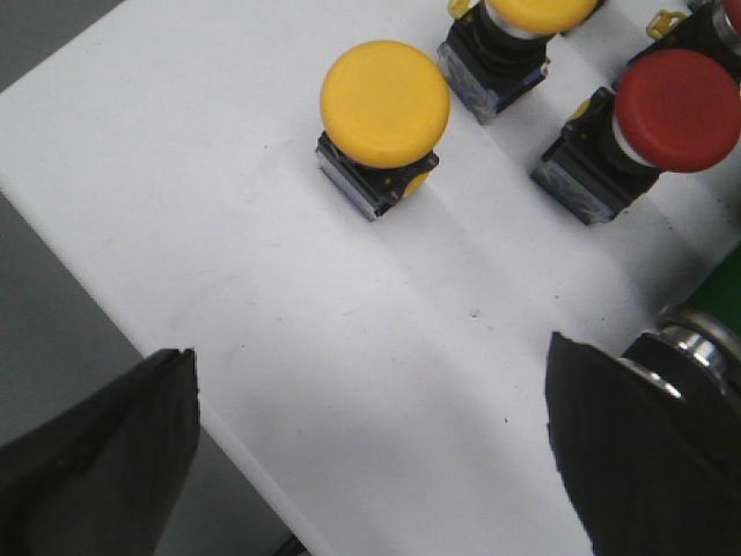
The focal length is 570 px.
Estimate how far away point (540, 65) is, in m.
0.216
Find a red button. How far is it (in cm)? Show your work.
Location: (677, 103)
Endpoints: (677, 49), (677, 172)
Size in the image = 172 - 49 = 123 px
Actual size ~ 3.8 cm
Depth = focal length * actual size / size in the image = 570 * 3.8 / 123 = 17.6 cm
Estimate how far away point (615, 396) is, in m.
0.092
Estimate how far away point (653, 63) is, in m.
0.171
